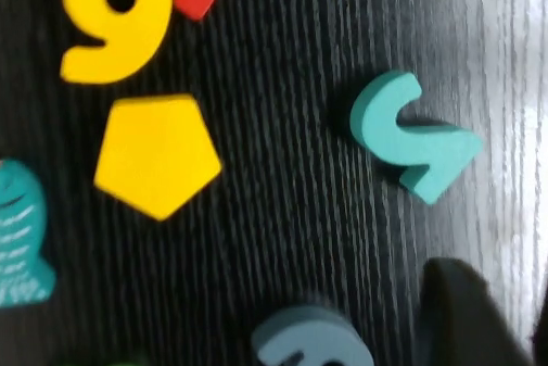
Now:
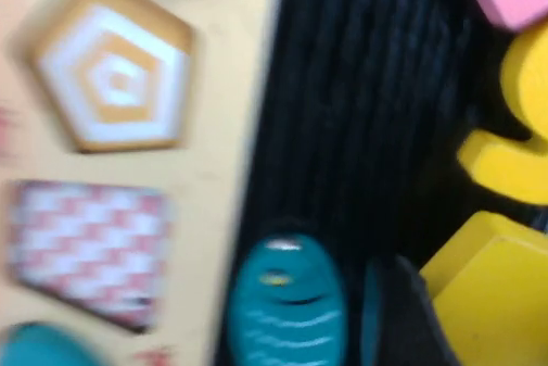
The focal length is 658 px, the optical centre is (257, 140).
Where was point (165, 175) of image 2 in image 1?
out of view
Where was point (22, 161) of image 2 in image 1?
out of view
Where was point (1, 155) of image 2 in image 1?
out of view
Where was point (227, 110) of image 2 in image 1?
out of view
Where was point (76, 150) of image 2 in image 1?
out of view
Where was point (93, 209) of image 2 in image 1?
out of view
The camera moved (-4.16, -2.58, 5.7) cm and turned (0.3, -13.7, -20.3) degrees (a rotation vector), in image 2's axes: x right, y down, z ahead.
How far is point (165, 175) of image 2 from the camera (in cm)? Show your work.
Same point in image 1: out of view, so can't triangulate
Depth by eye: about 12.0 cm
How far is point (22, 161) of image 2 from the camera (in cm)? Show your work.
Same point in image 1: out of view, so can't triangulate
Depth by eye: about 12.0 cm
